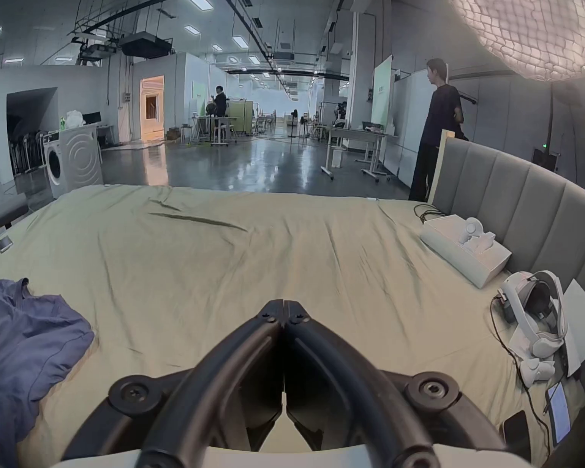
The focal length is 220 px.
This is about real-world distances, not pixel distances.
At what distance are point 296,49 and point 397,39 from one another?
337.7 centimetres

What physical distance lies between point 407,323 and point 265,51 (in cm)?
813.3

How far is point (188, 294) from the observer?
1.271 feet

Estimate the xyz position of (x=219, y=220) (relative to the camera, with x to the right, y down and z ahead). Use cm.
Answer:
(-23.2, -4.2, 66.2)

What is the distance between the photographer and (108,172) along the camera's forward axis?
2.880 metres

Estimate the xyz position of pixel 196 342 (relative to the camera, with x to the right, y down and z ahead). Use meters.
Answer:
(-0.151, 0.180, 0.303)

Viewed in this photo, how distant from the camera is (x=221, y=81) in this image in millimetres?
5666

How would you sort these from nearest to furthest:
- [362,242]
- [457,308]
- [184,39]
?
[457,308], [362,242], [184,39]

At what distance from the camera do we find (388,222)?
753mm

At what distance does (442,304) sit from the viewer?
0.405m

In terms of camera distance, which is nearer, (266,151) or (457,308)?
(457,308)

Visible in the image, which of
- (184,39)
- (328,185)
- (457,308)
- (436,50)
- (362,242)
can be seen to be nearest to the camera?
(457,308)

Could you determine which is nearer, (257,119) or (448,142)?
(448,142)

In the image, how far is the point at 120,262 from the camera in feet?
1.371

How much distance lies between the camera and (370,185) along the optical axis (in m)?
2.892

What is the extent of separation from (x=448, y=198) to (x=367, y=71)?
5.484 metres

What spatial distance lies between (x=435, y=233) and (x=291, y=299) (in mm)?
499

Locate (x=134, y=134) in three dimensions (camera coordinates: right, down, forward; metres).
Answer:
(-5.351, -3.246, 5.485)

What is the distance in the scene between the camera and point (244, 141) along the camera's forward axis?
17.996 ft

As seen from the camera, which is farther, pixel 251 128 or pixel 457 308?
pixel 251 128

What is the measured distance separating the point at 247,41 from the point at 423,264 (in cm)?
796.0

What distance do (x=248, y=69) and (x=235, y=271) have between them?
7.396 meters

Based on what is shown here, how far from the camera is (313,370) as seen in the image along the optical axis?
0.071m
